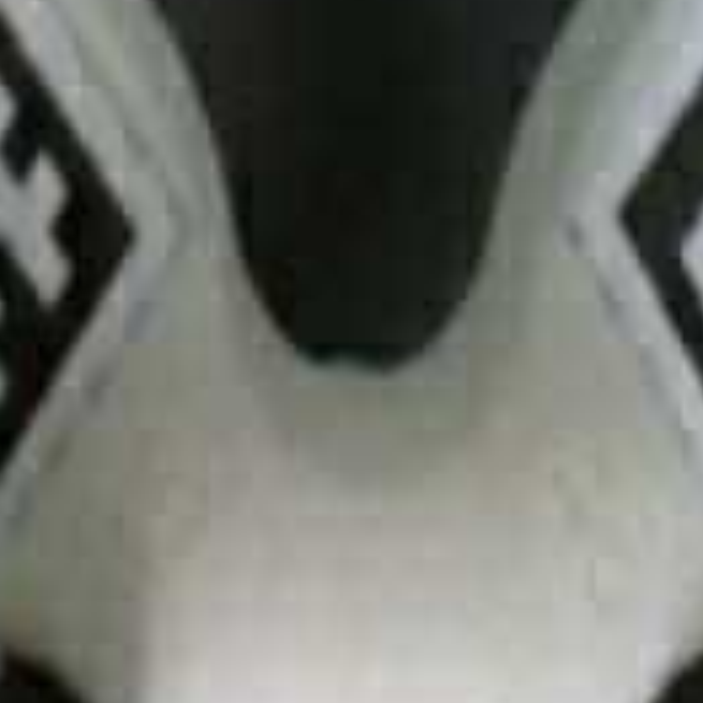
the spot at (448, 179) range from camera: 12.5 cm
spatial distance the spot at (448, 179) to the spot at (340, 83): 1.8 cm
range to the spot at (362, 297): 12.8 cm
